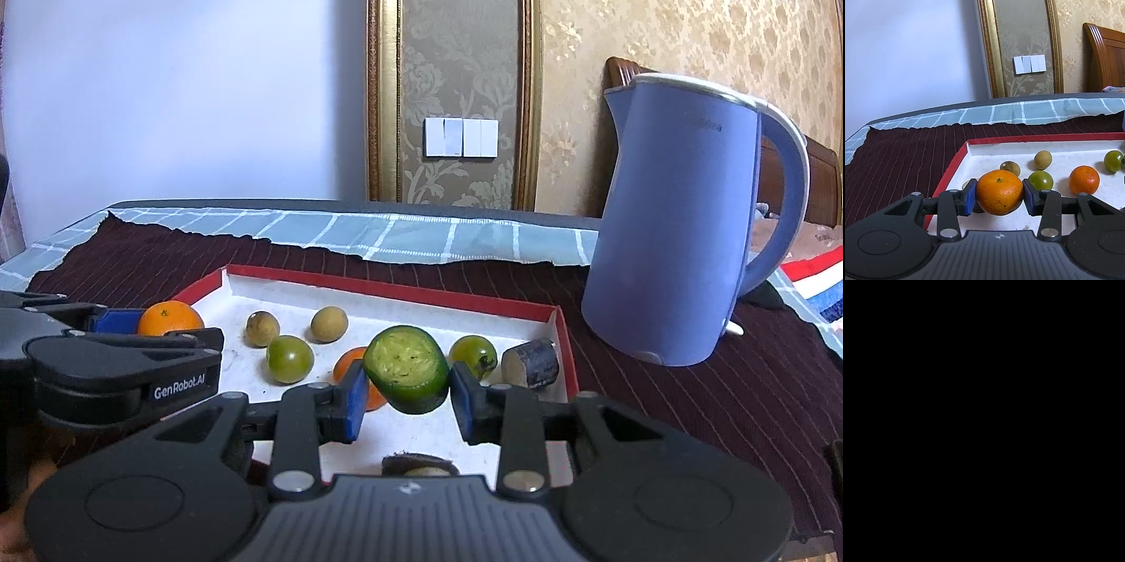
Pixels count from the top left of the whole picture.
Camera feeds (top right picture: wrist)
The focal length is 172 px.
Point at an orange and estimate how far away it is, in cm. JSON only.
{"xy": [1000, 192], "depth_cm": 12.7}
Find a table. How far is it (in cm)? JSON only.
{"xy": [886, 163], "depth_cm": 33.4}
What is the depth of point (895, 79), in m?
0.755
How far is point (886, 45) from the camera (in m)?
0.659
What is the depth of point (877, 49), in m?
0.648
